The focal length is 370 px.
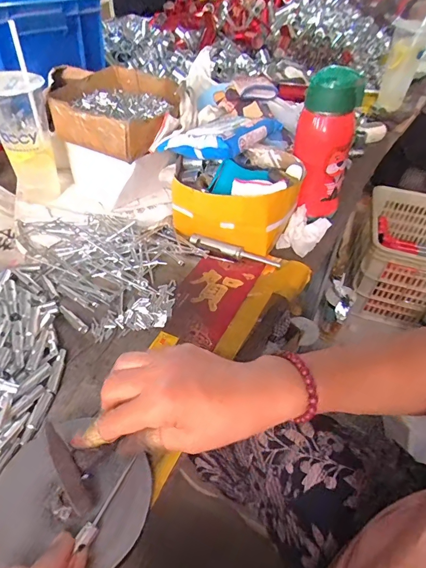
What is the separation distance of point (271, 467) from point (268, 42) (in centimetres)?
98.1

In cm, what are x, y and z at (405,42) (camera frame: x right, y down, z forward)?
(48.9, -61.4, 93.4)

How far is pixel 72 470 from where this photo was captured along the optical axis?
29.2 cm

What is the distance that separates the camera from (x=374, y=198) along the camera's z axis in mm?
1299

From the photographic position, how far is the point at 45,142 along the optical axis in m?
0.573

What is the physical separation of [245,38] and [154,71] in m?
0.259

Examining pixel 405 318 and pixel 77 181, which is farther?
pixel 405 318

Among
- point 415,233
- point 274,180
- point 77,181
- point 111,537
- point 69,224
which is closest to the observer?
point 111,537

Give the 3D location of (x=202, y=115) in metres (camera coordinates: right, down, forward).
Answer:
(-0.016, -0.264, 0.575)

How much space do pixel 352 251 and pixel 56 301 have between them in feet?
3.144

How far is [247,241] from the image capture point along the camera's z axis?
50.8 cm

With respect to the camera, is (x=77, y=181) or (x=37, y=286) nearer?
(x=37, y=286)

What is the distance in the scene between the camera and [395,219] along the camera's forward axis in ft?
4.330

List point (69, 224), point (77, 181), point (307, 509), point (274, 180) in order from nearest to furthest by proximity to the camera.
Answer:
1. point (307, 509)
2. point (274, 180)
3. point (69, 224)
4. point (77, 181)

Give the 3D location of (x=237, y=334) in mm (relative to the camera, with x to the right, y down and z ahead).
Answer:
(28, 58, 423)

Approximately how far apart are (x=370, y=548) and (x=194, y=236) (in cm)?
41.2

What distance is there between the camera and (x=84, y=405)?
14.19 inches

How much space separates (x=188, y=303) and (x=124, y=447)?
0.189m

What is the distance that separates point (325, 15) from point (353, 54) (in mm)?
257

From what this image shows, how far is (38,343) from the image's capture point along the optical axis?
0.393 m

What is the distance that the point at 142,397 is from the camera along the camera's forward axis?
0.930 ft

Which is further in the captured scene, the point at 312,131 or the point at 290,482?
the point at 312,131

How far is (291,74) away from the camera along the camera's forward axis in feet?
2.490
